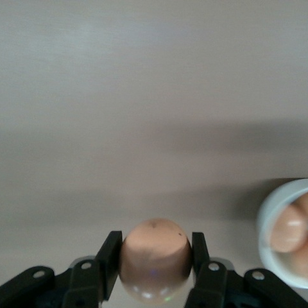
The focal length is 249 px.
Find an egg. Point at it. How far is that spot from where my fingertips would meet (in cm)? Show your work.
Where the fingertips would meet: pixel (157, 245), depth ~ 16.4 cm
Egg: pixel (156, 252), depth ~ 13.8 cm
Ahead = object depth - fingertip depth = 13.8 - 16.4 = -2.6 cm
Right of the fingertips ~ 0.1 cm
Down from the fingertips ~ -0.5 cm
Total distance = sqrt(ahead**2 + right**2 + down**2) = sqrt((-2.6)**2 + 0.1**2 + (-0.5)**2) = 2.6 cm
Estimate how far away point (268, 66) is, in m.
0.243
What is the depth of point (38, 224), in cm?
28.8
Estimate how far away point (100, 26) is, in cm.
23.3
